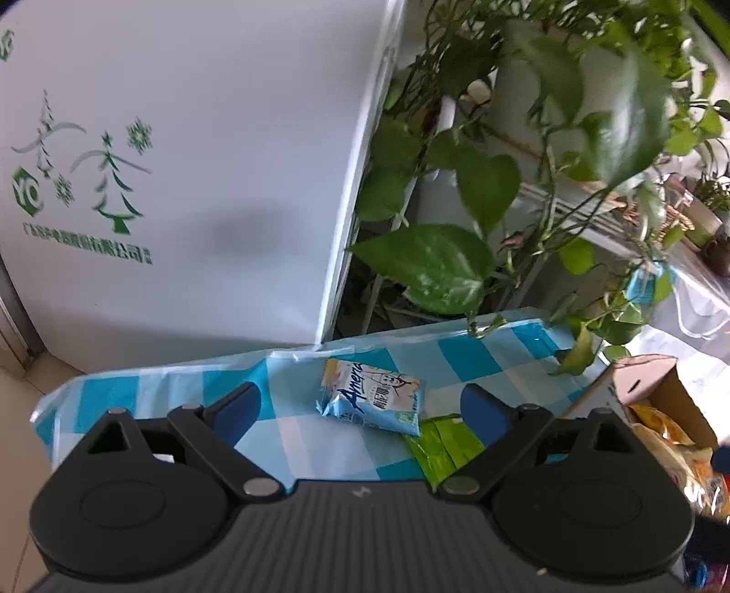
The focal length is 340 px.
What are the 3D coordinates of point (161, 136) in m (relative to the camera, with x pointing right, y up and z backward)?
(-0.131, 0.112, -0.174)

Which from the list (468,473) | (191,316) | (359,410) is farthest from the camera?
(191,316)

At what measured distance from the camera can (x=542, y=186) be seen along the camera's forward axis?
0.21 meters

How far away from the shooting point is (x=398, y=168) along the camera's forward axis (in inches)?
9.50

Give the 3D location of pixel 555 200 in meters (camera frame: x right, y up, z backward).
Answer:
(0.143, 0.078, -0.212)

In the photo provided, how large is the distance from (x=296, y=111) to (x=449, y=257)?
0.12 metres

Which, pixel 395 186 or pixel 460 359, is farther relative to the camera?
pixel 460 359

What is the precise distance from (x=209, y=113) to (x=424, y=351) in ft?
0.88

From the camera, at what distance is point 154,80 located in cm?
14.8

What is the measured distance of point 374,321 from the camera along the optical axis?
24.89 inches

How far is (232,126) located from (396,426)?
22.1cm

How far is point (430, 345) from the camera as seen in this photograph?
0.33 meters

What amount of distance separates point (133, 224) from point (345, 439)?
0.23 meters

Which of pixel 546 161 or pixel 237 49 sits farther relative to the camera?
pixel 546 161

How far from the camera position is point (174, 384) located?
0.23 meters

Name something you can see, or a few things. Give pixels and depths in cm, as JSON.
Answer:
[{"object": "white freezer", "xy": [205, 159], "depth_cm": 18.6}, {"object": "blue-checked tablecloth", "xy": [456, 360], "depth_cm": 31.9}, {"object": "light blue snack packet", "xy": [372, 403], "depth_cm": 23.2}]

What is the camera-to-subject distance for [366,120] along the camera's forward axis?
0.17m

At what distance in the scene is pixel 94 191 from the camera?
0.667 ft
